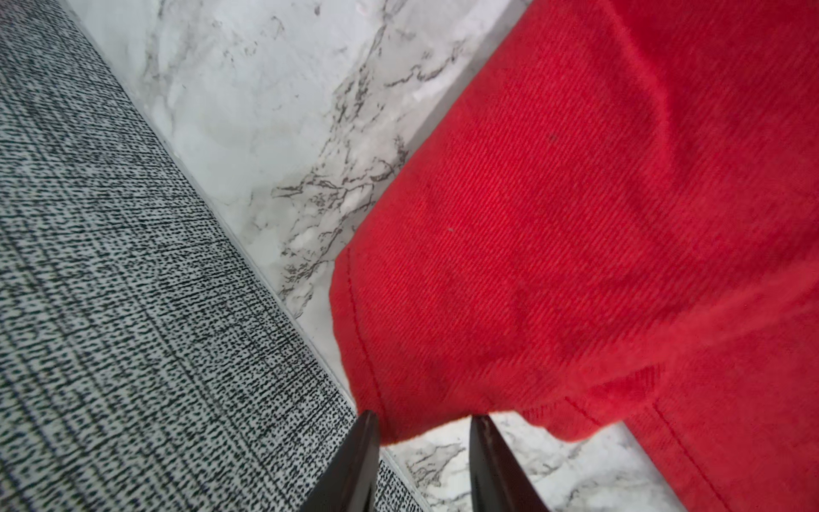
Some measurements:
Would a gripper nudging the red cloth at <576, 274> straight to the image's vertical midline push it right or left? Format: JSON -> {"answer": "left"}
Nudging the red cloth at <576, 274> so it sits further from the image's vertical centre line means moving it which way, right or left? Format: JSON -> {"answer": "right"}
